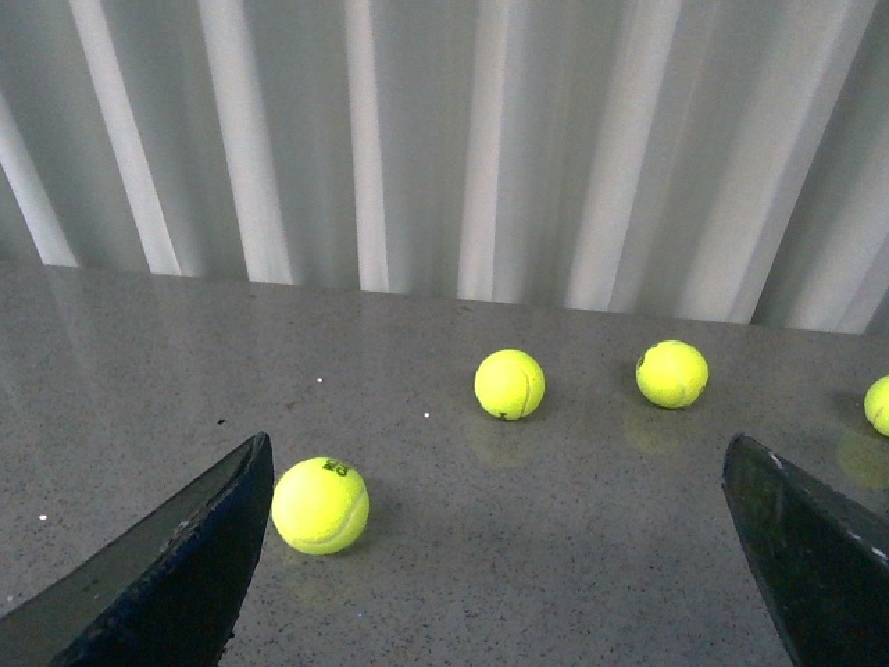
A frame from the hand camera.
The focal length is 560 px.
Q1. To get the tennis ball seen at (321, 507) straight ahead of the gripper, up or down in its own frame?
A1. Down.

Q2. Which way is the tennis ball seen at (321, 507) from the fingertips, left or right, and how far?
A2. Left 9.0 cm.

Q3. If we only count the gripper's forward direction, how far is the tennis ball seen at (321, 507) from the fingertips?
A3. Approximately 18.5 cm.

